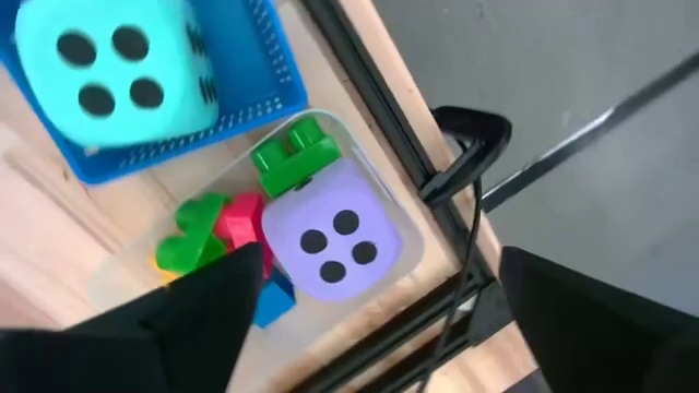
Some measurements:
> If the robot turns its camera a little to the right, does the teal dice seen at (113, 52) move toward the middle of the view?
no
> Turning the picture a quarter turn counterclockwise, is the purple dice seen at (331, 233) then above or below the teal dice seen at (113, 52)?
above
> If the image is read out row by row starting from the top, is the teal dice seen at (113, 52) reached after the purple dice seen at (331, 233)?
no
